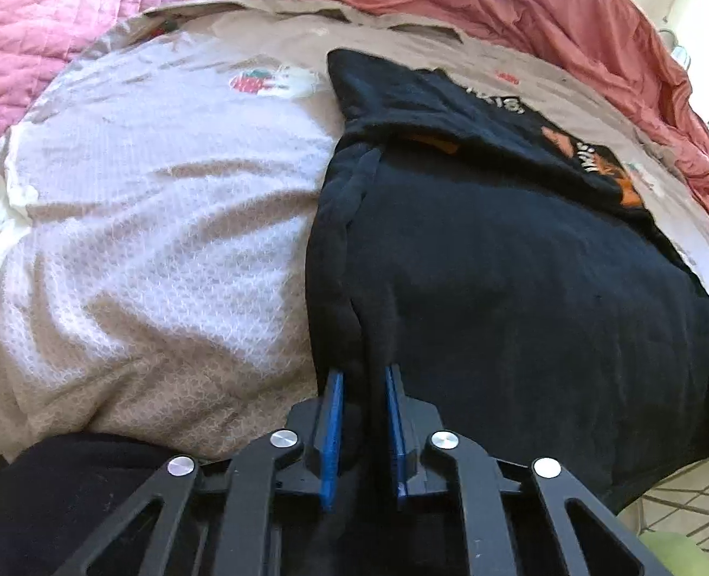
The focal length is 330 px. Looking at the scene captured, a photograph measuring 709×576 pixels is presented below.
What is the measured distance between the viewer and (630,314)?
16.7 centimetres

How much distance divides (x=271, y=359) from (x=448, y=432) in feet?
0.25

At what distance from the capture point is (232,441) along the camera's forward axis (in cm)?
11.6

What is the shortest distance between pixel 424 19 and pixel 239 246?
0.62 meters

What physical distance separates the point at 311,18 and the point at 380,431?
2.020ft

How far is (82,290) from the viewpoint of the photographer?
0.380 feet

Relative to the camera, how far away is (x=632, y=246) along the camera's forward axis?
9.00 inches

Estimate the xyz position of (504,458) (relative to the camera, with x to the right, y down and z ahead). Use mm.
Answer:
(58, 66, 109)

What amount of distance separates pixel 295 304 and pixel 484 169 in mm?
174

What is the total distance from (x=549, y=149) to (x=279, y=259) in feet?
0.93

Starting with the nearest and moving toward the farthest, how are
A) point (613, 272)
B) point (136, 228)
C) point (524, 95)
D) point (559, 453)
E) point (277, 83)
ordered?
point (559, 453) → point (136, 228) → point (613, 272) → point (277, 83) → point (524, 95)

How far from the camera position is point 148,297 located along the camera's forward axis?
0.393ft

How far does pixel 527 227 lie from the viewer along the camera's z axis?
0.624ft

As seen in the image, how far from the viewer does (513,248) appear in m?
0.17

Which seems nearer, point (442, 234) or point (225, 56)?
point (442, 234)

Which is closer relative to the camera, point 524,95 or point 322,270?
point 322,270

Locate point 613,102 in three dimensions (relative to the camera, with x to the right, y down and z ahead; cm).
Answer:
(60.1, -44.3, 51.4)

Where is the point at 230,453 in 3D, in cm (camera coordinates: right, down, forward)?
(-5.0, 6.5, 11.4)

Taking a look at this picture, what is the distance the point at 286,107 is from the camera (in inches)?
10.08

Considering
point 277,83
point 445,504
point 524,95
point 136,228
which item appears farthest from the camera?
point 524,95

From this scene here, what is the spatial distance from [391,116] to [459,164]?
0.197 ft

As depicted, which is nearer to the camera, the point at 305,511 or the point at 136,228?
the point at 305,511

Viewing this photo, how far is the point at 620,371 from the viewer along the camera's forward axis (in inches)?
5.62
